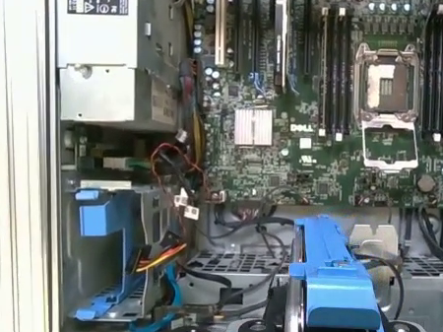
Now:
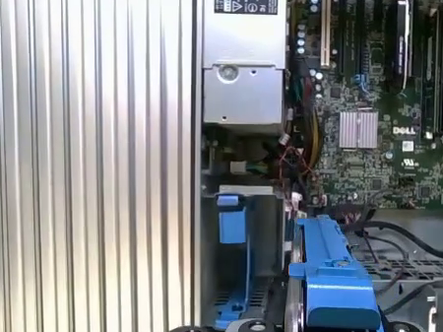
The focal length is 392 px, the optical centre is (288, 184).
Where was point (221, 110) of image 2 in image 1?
[77, 108]
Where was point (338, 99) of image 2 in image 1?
[236, 97]
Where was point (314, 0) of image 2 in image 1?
[210, 0]
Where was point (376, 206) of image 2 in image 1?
[275, 202]
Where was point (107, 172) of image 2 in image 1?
[18, 169]
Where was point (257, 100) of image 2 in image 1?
[111, 98]
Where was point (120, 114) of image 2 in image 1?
[30, 113]
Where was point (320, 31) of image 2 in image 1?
[215, 30]
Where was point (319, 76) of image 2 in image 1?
[216, 74]
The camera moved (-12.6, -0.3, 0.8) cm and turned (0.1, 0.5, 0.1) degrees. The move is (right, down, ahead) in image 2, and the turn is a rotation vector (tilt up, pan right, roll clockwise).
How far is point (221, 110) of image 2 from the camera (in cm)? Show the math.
Match in image 1: (77, 108)
Lens distortion: small
With the camera's turn undone = (77, 108) rotated by (-0.1, -0.5, -0.1) degrees = (73, 109)
Disparity in x = 73 - 221 = -148 px
Pixels from centre = 73 - 288 = -215 px
Depth = (focal length * move right - pixels from centre * move ahead) / disparity = (392 * (-12.6) - (-215) * 0.8) / (-148) = (-4939.2 - (-172)) / (-148) = -4767.2 / (-148) = 32.2 cm
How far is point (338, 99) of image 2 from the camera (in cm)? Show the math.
Match in image 1: (236, 97)
Lens distortion: small
With the camera's turn undone = (236, 97) rotated by (-0.1, -0.5, -0.1) degrees = (232, 98)
Disparity in x = 232 - 338 = -106 px
Pixels from centre = 232 - 288 = -56 px
Depth = (focal length * move right - pixels from centre * move ahead) / disparity = (392 * (-12.6) - (-56) * 0.8) / (-106) = (-4939.2 - (-44.8)) / (-106) = -4894.4 / (-106) = 46.2 cm
